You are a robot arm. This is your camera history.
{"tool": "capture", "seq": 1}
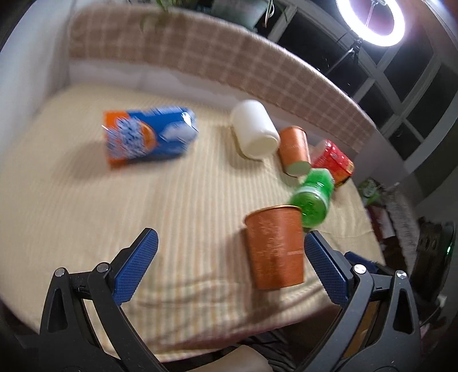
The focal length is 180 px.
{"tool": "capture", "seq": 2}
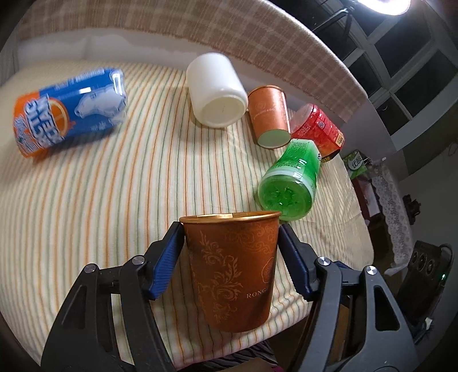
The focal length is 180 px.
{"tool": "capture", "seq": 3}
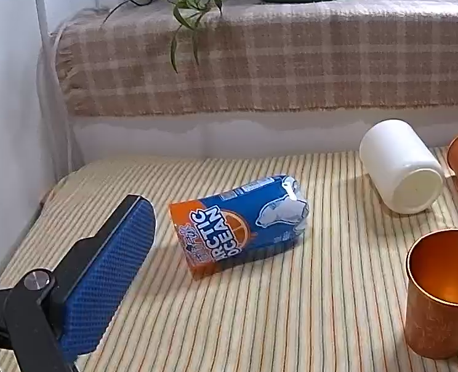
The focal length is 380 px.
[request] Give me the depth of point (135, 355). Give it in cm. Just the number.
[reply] 28.1
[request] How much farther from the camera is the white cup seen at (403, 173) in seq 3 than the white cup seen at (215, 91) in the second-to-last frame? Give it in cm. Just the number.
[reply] 16.2
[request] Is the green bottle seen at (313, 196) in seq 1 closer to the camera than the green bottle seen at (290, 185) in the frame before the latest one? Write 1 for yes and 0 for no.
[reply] 0
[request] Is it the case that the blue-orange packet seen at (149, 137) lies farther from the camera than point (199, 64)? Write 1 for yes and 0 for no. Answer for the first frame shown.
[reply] 0
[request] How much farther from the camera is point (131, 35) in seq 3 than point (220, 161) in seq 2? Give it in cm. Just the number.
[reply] 25.4
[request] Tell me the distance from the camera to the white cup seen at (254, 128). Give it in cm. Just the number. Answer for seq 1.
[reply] 27.1
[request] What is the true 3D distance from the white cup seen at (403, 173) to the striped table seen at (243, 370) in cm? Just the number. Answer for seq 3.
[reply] 23.3
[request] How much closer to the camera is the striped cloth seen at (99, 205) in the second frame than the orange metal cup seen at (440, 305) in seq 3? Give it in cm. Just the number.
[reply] 6.8
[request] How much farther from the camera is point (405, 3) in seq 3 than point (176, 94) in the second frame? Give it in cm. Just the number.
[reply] 19.4
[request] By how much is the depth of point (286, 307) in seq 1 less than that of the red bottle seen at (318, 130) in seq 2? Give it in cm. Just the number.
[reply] 10.0
